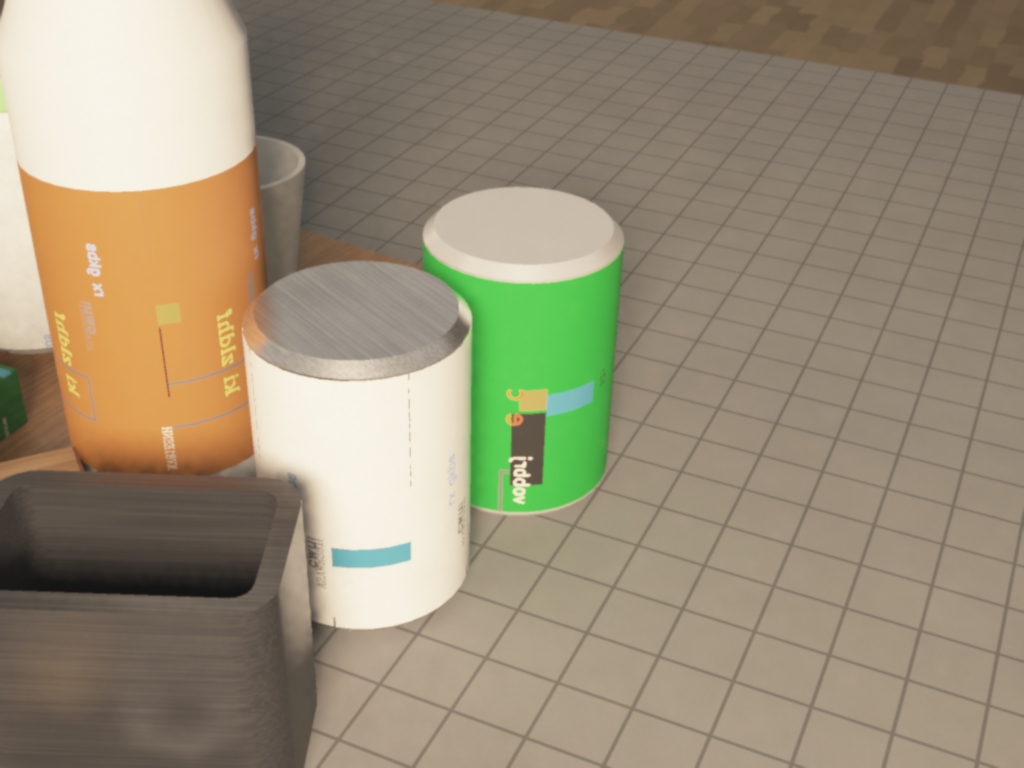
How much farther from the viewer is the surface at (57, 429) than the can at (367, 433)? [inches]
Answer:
approx. 5.8 in
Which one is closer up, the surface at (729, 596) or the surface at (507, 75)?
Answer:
the surface at (729, 596)
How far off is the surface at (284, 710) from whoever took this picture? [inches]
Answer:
approx. 14.2 in
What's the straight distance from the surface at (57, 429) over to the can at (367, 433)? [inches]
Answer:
approx. 8.2 in
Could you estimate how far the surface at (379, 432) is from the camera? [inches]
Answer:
approx. 15.7 in
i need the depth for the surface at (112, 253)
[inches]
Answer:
approx. 15.8 in
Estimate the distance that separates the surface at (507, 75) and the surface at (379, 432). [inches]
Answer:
approx. 23.3 in
